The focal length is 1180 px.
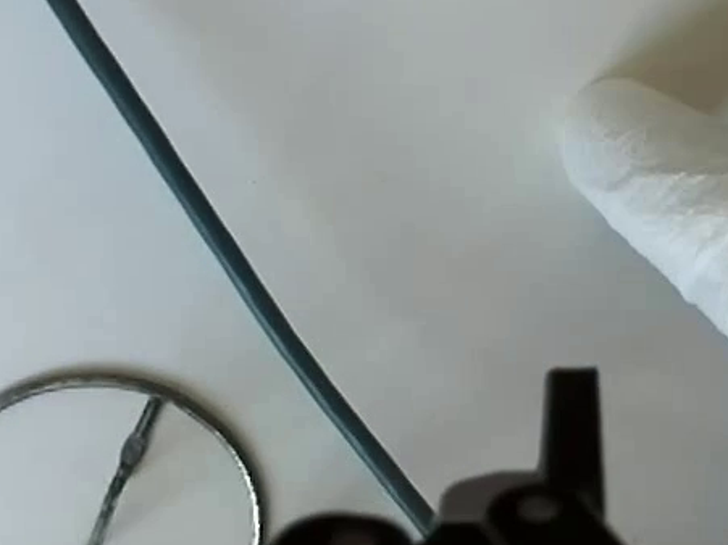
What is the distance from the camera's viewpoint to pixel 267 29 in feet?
1.44

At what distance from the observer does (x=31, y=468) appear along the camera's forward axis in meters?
0.49

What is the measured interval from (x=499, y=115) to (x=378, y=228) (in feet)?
0.21

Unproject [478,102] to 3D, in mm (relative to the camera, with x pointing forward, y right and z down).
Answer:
(447, 44, -64)

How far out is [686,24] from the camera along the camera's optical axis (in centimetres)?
43.1

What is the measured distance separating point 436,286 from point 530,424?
2.94 inches

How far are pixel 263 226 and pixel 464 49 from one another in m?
0.10

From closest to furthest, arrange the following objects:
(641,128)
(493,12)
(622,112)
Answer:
(641,128)
(622,112)
(493,12)

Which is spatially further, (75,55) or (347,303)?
(347,303)

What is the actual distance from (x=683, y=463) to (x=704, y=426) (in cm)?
2.0

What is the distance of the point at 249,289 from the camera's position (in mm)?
430

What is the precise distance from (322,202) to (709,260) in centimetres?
19.9

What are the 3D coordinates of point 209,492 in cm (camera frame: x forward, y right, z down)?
(49.3, -6.0, 8.9)

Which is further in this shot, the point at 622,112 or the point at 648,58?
the point at 648,58

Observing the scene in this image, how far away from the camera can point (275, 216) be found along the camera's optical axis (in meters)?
0.46

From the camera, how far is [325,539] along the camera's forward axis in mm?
117

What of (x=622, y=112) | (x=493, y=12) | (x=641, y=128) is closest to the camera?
(x=641, y=128)

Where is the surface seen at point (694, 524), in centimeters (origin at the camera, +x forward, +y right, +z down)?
(51.2, 14.7, 11.3)

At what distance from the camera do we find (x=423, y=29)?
438mm

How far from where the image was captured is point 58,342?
0.47 metres

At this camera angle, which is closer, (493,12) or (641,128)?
(641,128)

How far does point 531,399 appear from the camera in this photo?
489 millimetres

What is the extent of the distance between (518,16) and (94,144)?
159 millimetres
